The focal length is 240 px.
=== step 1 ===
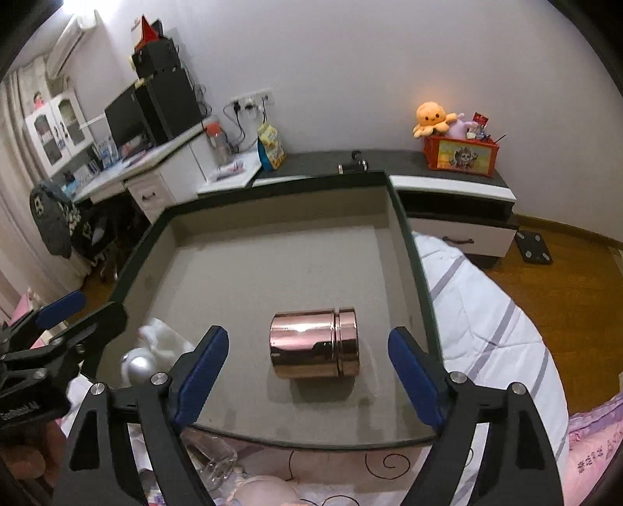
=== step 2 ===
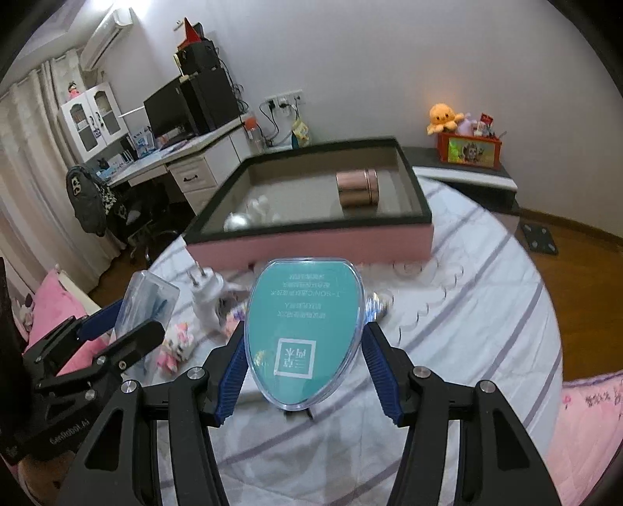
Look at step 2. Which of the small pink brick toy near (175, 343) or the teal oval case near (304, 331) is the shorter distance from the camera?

teal oval case

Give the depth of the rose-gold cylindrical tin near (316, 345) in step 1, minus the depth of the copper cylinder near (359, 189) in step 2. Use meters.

-0.155

